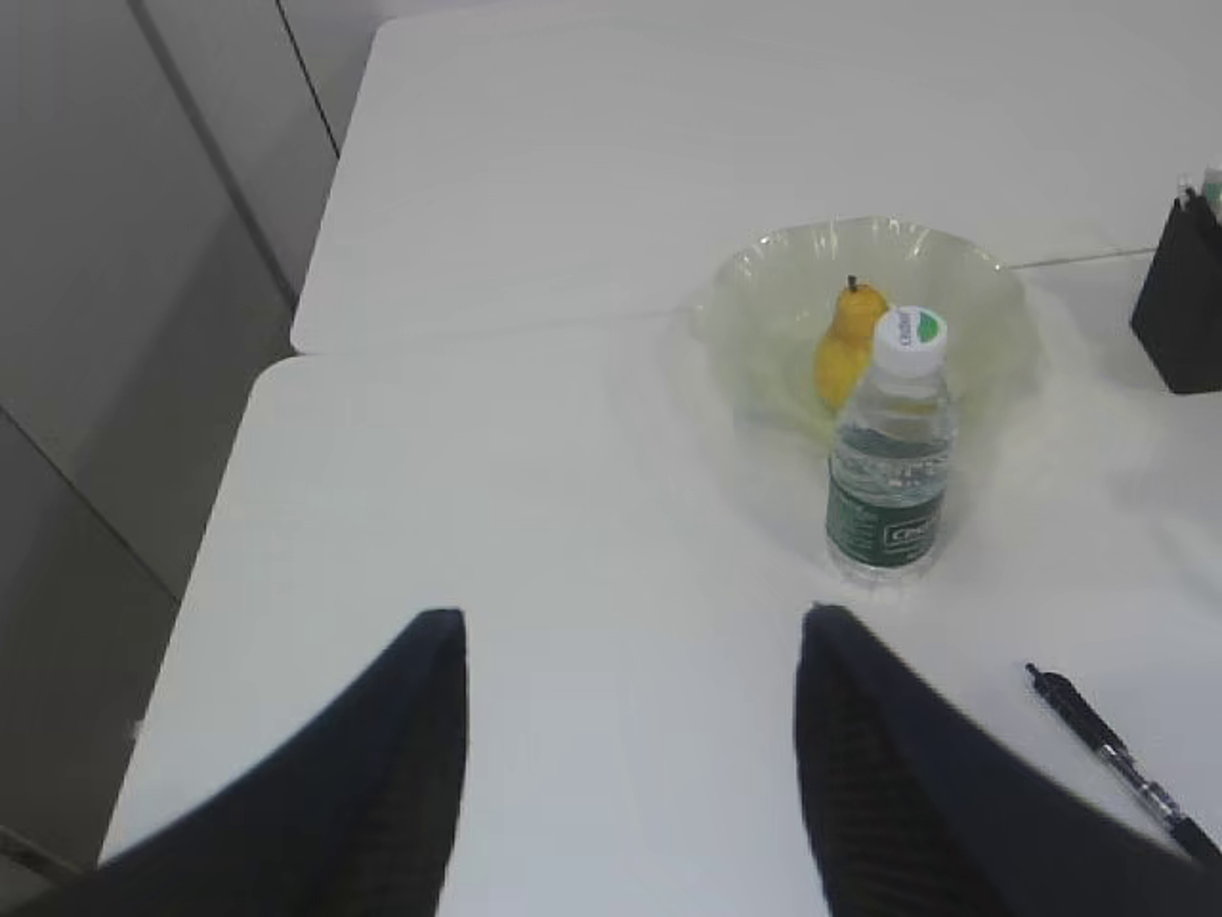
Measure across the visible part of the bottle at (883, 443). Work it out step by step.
Real size: about 5.4 cm
Edges: (836, 434), (949, 456)
Size in pixels = sqrt((949 - 836)^2 + (456 - 434)^2) = 115 px
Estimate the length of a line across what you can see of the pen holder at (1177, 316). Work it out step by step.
Real size: about 11.9 cm
Edges: (1176, 201), (1176, 392)
Size in pixels = 392 - 201 = 191 px
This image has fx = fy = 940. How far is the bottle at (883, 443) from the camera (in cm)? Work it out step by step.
Distance = focal length * real size / size in pixels = 940 * 5.4 / 115 = 44.1 cm
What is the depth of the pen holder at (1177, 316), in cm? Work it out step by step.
Distance = focal length * real size / size in pixels = 940 * 11.9 / 191 = 58.6 cm
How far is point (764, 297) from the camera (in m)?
0.680
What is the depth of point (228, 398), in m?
1.362
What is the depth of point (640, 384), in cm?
67.2
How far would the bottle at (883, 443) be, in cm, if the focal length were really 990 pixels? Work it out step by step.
Distance = focal length * real size / size in pixels = 990 * 5.4 / 115 = 46.5 cm
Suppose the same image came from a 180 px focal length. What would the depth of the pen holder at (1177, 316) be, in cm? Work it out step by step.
Distance = focal length * real size / size in pixels = 180 * 11.9 / 191 = 11.2 cm
